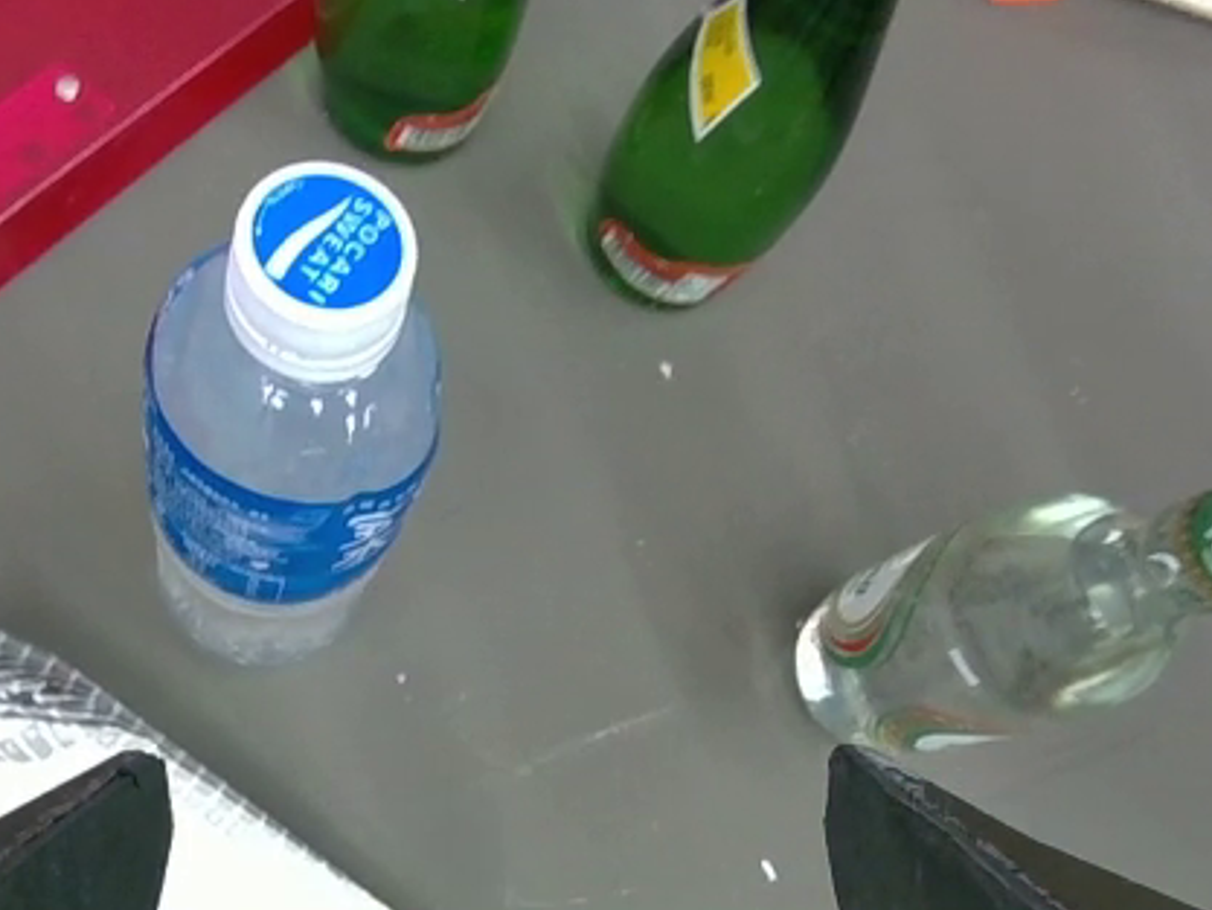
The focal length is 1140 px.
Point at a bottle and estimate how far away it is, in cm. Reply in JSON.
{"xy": [292, 353], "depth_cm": 18.6}
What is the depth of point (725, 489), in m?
0.42
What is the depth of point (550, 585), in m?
0.40
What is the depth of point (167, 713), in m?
0.36
